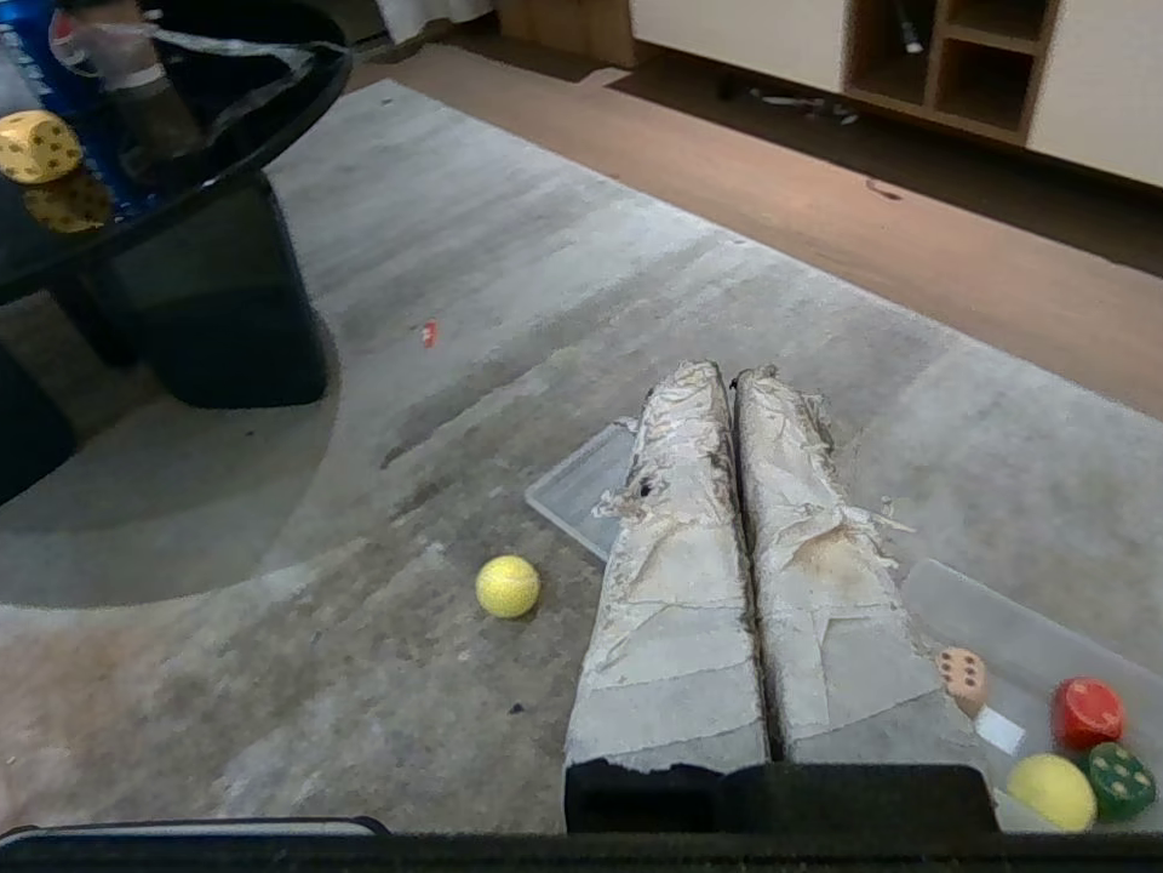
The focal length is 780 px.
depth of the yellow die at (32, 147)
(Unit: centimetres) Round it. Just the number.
70
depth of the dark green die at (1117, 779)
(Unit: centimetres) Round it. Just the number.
63
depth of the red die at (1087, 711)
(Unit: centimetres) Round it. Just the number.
67
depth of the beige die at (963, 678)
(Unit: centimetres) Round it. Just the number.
70
